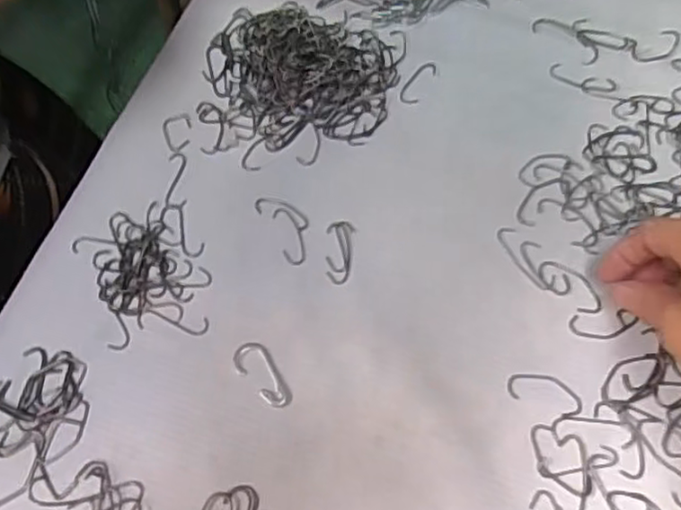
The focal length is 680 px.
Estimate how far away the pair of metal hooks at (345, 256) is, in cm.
37.4
